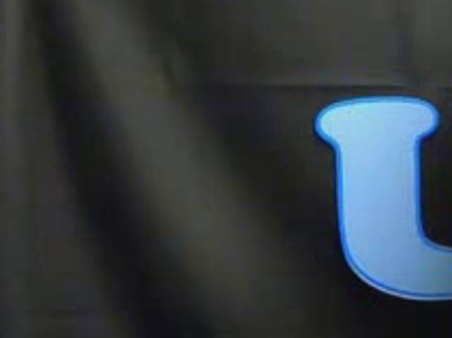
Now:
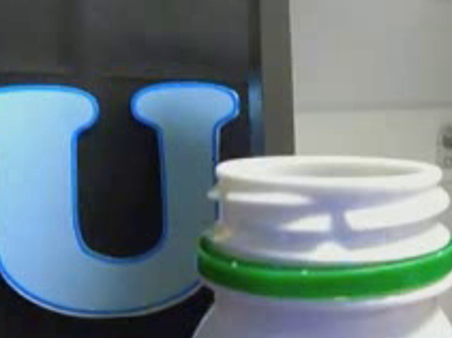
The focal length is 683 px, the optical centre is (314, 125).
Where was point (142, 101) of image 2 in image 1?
out of view
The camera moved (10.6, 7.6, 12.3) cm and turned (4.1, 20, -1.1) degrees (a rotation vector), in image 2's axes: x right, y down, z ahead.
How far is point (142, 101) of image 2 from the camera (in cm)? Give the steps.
In image 1: out of view, so can't triangulate
Estimated depth ≈ 79.0 cm
